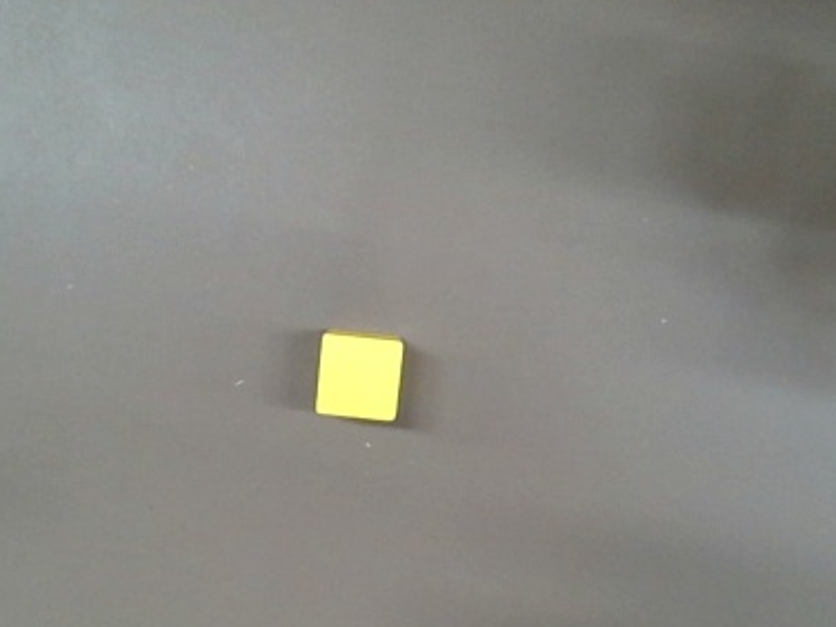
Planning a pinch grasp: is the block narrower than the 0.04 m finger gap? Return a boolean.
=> false
